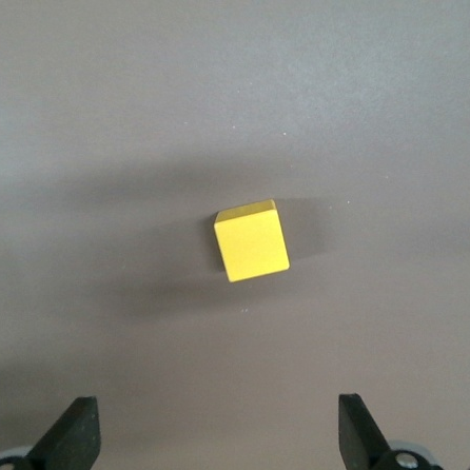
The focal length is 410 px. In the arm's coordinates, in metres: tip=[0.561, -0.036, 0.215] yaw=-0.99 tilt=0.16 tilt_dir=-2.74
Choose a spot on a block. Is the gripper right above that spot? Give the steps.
Block: at (250, 240)
Spot straight below the gripper: (236, 267)
Gap right in the picture ≈ 0.011 m
Gap up in the picture ≈ 0.023 m
Picture right, in the arm's axes = (cos(yaw), sin(yaw)) = (cos(-0.99), sin(-0.99)) = (0.549, -0.836)
Picture up, in the arm's axes = (-sin(yaw), cos(yaw)) = (0.836, 0.549)
Move = gap right × picture right + gap up × picture up = 0.011 × (0.549, -0.836) + 0.023 × (0.836, 0.549) = (0.025, 0.003) m
New position = tip + move = (0.561, -0.036) + (0.025, 0.003) = (0.586, -0.033) m
Length of the move = √(0.025² + 0.003²) = 0.025 m
Lined up (within 0.02 m)? 0.025 ≥ 0.02, so no
